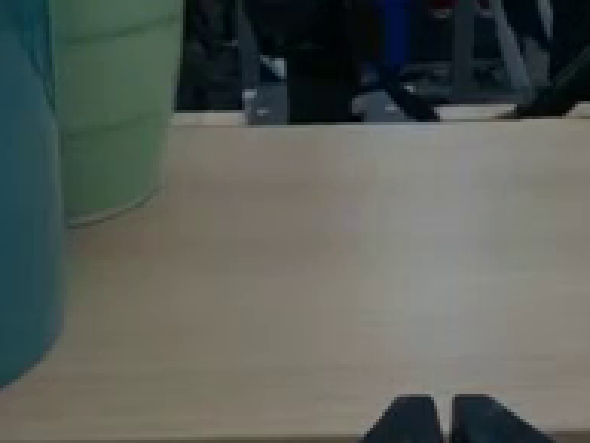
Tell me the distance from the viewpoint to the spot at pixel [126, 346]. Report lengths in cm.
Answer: 21.3 centimetres.
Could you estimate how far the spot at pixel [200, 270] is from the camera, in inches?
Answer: 9.7 inches.
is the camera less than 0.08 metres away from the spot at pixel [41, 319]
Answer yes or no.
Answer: No.
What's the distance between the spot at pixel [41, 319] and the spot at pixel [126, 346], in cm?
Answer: 1.9 centimetres.
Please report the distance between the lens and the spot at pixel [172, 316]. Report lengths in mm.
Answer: 226 millimetres.
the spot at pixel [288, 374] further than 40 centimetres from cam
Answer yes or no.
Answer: No.
